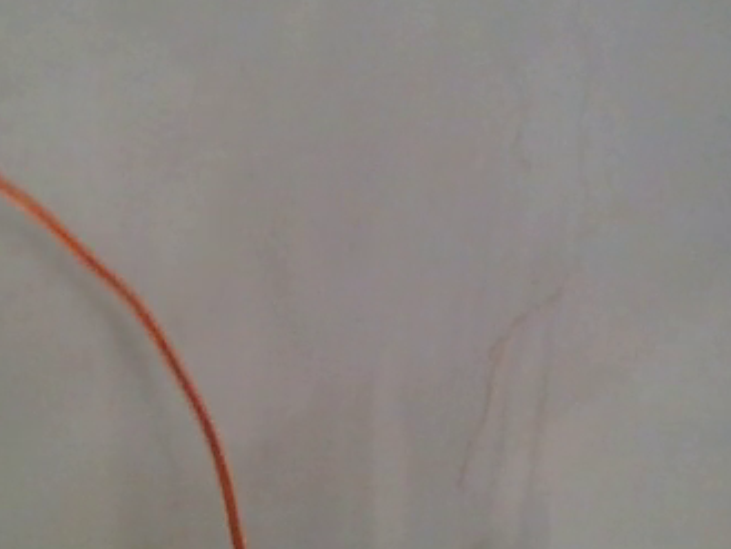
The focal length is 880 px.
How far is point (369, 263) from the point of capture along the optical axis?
0.170 m

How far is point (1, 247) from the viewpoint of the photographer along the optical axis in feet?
0.443

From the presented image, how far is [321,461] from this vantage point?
16.2 centimetres

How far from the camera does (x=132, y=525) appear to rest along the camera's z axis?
142 millimetres

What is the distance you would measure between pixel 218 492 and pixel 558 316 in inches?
3.41

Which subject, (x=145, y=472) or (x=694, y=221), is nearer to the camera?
(x=145, y=472)

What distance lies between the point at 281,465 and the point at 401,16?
0.091 metres

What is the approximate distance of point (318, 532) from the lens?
160 millimetres

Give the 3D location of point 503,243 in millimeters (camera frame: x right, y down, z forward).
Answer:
(29, -6, 188)

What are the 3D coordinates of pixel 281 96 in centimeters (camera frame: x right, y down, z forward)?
(-1.6, -3.2, 16.2)

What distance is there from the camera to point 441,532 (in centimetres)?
17.5

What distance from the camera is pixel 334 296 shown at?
16.5cm

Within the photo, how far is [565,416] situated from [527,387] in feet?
0.043

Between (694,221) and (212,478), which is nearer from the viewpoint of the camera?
(212,478)

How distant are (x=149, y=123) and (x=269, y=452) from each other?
61 millimetres

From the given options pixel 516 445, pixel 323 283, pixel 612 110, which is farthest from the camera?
pixel 612 110

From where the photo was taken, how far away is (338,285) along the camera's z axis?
166 millimetres

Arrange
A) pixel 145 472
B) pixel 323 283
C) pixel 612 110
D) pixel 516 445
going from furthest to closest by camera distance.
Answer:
1. pixel 612 110
2. pixel 516 445
3. pixel 323 283
4. pixel 145 472

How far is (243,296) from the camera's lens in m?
0.156

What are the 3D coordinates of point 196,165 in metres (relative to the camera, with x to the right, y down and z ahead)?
(-0.029, -0.019, 0.153)

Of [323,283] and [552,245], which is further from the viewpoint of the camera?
[552,245]

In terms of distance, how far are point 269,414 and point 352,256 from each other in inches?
1.34
